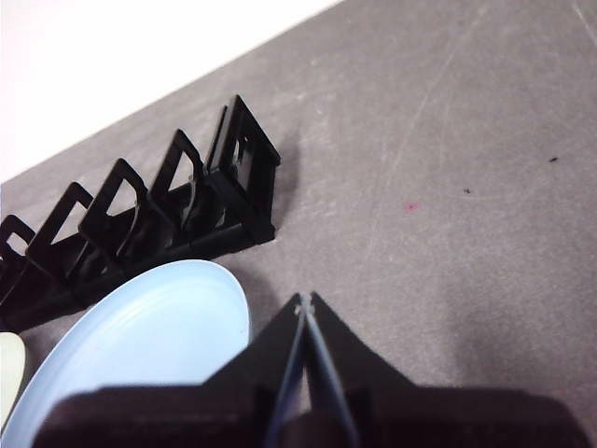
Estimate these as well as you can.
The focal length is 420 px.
Input: How far is the blue plate @ <160, 329> from where the picture was taken? Measure in millimetres. Tell me briefly.
Output: That's 311 millimeters.
Input: Distance of point <397, 389> from the lens? Measure in millimetres. Tell me briefly.
Output: I'd estimate 58 millimeters.
Input: What distance separates point <185, 98> from the camera? Measure in millimetres. Tell me briefly.
Output: Looks like 723 millimeters.
Input: I need to know: is point <83, 363> nearer the camera than point <183, 86> is?
Output: yes
Input: What's the depth to point <187, 317>? Measure in millimetres. Tell me briefly.
Output: It's 304 millimeters away.
Input: How far does the camera sit from point <6, 304>? Measure in millimetres. Tell me briefly.
Output: I'd estimate 442 millimeters.
Input: the depth at point <81, 287>? Measure in millimetres. Tell me briefly.
Output: Around 392 millimeters.
Input: Judging from the image, how far is the blue plate @ <160, 329> from point <6, 304>? Measure in millimetres. Tell me briefly.
Output: My estimate is 245 millimeters.
